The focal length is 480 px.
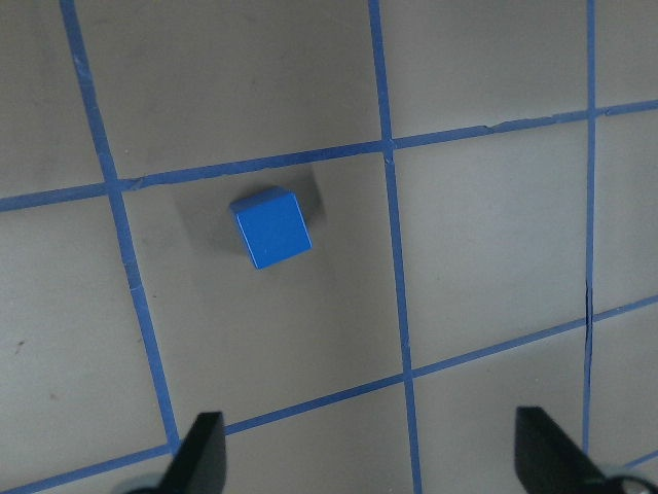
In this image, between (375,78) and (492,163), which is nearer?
(375,78)

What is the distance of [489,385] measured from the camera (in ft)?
1.774

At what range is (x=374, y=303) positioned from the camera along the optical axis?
1.546ft

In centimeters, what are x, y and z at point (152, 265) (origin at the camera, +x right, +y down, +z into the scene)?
(-14.8, 1.5, 39.7)

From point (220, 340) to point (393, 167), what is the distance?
22.4 centimetres

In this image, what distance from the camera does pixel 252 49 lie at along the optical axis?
386 millimetres

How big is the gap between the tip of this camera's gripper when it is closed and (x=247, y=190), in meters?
0.283

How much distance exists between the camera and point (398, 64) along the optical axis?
0.428m

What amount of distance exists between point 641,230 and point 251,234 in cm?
47.2

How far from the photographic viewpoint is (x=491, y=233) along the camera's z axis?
49.8 centimetres

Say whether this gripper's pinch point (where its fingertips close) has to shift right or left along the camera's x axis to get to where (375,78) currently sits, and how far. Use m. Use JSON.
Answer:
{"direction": "right", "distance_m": 0.028}

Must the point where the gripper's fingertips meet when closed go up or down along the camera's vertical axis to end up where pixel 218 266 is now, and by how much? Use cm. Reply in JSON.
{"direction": "up", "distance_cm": 4.1}

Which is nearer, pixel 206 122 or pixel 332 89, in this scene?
pixel 206 122

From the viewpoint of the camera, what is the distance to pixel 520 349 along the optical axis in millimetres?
544

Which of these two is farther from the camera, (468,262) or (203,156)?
(468,262)

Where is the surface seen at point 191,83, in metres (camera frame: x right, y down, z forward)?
(-0.110, -0.129, 0.378)

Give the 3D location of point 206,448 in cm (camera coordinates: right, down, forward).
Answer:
(-3.3, 5.2, 12.5)

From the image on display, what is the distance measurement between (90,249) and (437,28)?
1.160ft

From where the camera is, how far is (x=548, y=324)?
550mm

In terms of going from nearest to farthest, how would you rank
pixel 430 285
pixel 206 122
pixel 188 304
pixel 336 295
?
pixel 206 122 → pixel 188 304 → pixel 336 295 → pixel 430 285

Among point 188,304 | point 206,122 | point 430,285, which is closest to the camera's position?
point 206,122

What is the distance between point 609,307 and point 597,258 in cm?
6.8

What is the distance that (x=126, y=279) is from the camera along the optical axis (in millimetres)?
393

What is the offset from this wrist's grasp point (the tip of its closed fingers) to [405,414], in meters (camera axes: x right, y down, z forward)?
(0.068, 0.121, 0.352)

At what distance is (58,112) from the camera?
35.3 cm

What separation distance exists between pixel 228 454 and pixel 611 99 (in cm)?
53.6

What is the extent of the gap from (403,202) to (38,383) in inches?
13.82
